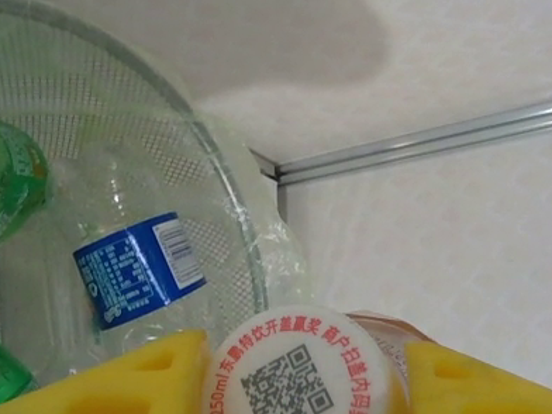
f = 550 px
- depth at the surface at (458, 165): 81 centimeters.
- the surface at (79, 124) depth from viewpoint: 30 centimeters.
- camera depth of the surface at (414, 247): 82 centimeters.
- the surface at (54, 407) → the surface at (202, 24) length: 54 centimeters.
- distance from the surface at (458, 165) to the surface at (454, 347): 26 centimeters.
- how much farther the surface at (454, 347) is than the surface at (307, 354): 67 centimeters.
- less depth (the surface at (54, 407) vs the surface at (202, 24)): The surface at (54, 407).
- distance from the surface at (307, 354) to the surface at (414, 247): 77 centimeters.
